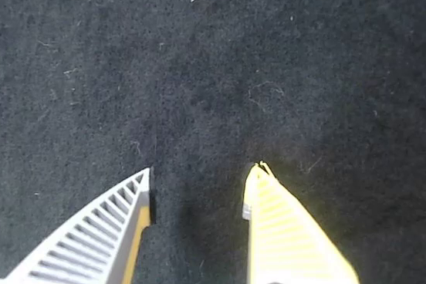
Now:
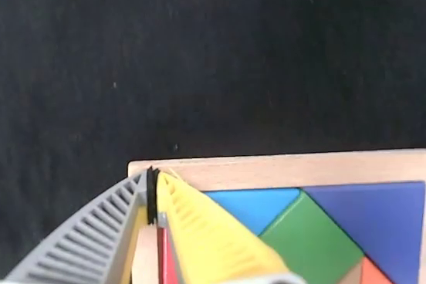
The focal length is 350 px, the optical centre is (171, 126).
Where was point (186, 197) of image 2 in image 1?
moved
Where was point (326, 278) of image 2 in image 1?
out of view
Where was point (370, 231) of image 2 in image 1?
out of view
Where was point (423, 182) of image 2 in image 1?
out of view
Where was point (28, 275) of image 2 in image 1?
on the gripper
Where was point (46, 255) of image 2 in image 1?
on the gripper
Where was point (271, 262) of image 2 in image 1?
on the gripper
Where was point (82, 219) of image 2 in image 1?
on the gripper
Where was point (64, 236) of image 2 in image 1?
on the gripper
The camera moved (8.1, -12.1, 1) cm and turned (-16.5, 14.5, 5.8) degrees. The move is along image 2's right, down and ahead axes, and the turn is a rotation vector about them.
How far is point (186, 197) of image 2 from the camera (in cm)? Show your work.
Same point in image 1: it moved, so can't triangulate
Estimated depth ≈ 11.1 cm
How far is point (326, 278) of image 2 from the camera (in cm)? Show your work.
Same point in image 1: out of view, so can't triangulate
Estimated depth ≈ 12.4 cm
